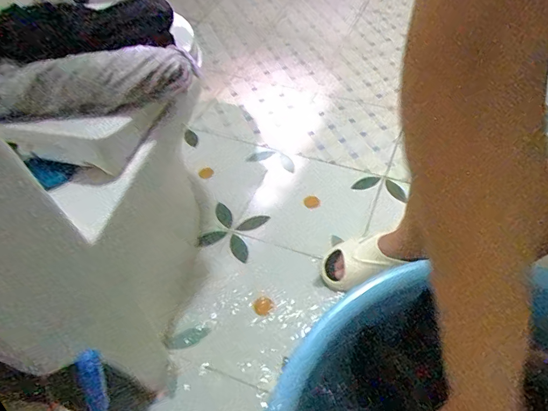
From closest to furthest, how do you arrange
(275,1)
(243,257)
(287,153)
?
(243,257), (287,153), (275,1)

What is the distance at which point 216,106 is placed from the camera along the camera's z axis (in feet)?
4.16

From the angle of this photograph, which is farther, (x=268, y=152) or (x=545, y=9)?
(x=268, y=152)

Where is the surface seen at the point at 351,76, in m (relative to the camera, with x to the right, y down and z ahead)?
(0.265, -0.438, 1.349)

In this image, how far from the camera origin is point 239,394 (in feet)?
2.38

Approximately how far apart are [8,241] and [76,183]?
283 millimetres

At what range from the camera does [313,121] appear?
119.9cm

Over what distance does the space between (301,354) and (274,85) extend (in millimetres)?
1124

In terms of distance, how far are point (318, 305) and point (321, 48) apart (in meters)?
0.98

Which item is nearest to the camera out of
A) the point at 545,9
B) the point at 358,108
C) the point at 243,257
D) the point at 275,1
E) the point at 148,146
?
the point at 545,9

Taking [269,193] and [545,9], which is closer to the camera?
[545,9]

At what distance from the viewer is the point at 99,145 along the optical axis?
1.693ft

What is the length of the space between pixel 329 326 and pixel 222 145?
0.83m

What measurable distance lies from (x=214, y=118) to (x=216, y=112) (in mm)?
30

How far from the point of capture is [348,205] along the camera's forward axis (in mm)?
984

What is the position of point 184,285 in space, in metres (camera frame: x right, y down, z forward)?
(-0.189, 0.170, 0.875)

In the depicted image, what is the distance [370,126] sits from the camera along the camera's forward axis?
46.64 inches

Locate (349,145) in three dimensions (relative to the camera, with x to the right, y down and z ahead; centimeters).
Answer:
(21.5, -17.1, 113.4)

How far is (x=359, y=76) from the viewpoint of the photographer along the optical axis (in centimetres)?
135.0

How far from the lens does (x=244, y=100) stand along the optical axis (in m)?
1.29

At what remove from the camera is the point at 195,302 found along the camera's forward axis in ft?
2.78

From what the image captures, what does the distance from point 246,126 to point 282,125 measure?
106 mm

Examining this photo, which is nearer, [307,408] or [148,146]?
[307,408]
